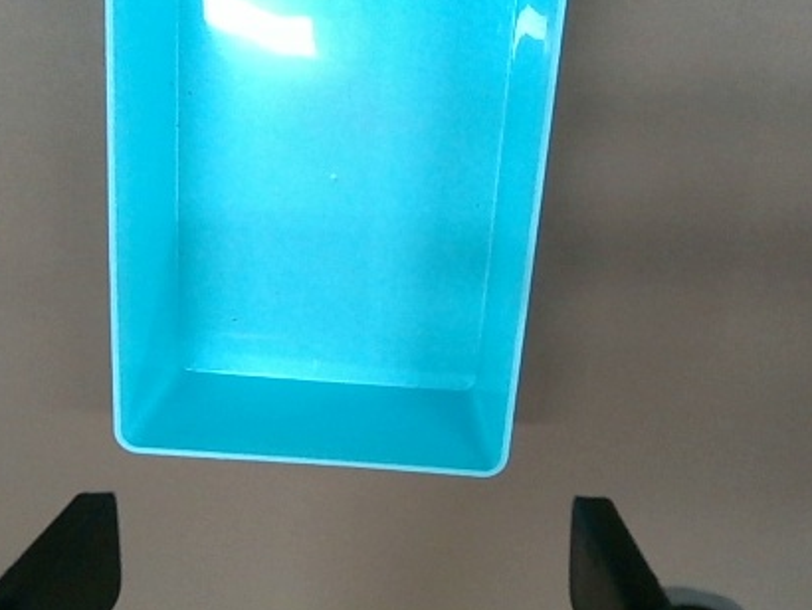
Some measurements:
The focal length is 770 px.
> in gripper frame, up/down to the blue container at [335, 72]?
up by 15 cm
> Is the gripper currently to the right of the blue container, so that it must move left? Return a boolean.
true
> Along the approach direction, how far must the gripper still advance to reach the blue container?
about 36 cm
